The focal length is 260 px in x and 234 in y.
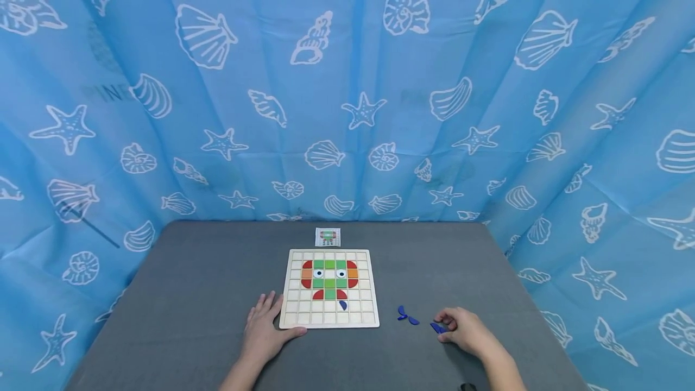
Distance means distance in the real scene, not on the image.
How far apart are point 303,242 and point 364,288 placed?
229 millimetres

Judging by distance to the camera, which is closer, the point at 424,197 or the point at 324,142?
the point at 324,142

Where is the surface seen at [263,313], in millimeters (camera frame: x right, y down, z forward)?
(-175, 288, 564)

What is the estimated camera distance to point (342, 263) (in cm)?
70.3

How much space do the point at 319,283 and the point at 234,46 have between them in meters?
0.589

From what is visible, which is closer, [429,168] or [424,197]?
[429,168]

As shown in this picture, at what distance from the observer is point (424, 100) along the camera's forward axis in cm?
53.1

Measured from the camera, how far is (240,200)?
74.4 centimetres

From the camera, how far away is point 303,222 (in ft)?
2.748

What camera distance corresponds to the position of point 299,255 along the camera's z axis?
0.720m

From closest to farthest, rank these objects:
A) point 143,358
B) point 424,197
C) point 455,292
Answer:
point 143,358 < point 455,292 < point 424,197

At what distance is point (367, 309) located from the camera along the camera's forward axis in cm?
61.3

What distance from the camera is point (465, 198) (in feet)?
2.500

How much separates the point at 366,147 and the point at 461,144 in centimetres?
23.0

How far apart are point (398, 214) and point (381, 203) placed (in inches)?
4.28

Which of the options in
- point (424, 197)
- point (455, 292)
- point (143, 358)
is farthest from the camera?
point (424, 197)

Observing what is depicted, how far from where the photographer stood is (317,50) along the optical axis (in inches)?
17.95

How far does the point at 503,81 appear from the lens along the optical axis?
20.34 inches

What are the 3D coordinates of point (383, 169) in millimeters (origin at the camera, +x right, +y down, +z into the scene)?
(103, -72, 663)

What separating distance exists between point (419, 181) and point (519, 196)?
13.66 inches

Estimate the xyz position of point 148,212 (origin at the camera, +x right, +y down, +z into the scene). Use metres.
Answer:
(-0.534, 0.056, 0.707)

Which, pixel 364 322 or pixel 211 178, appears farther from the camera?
pixel 211 178

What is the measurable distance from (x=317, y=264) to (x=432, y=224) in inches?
15.83
